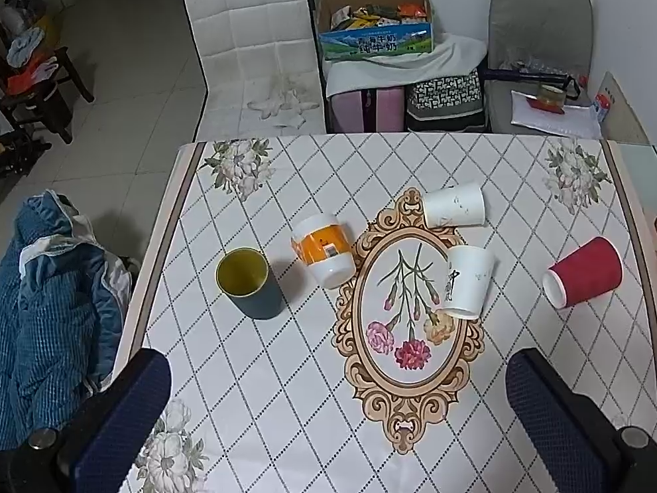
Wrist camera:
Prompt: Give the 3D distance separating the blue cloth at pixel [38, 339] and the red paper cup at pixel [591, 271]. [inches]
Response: ~46.1 in

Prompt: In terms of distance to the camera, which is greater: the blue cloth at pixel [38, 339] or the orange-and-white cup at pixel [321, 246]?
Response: The blue cloth sits farther back.

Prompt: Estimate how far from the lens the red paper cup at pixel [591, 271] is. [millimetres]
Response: The depth is 485 mm.

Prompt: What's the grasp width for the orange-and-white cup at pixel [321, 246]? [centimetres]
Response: Just about 6.8 cm.

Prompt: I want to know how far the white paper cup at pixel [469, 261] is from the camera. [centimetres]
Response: It's 52.0 cm away.

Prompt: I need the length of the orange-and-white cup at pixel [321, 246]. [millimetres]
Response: It comes to about 103 mm.

